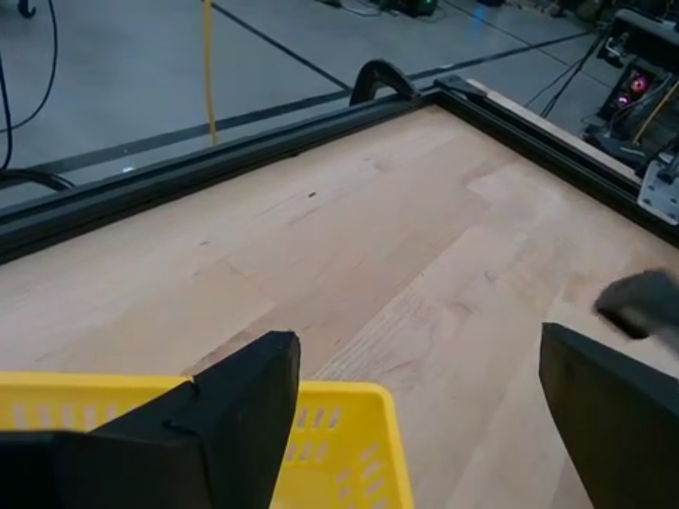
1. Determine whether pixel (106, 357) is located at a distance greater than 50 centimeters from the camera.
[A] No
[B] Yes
[A]
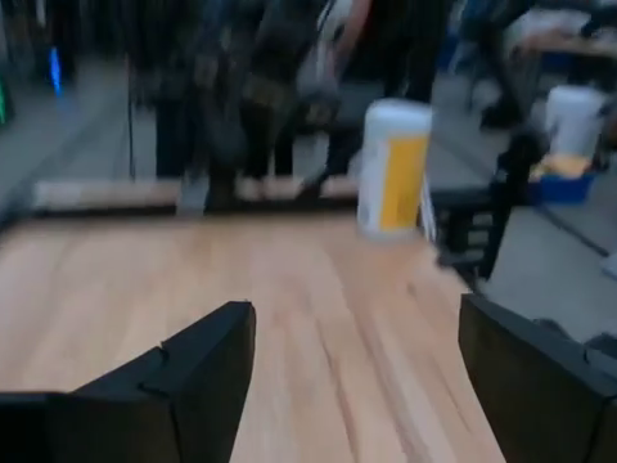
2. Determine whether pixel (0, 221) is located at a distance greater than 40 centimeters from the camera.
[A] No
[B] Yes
[B]
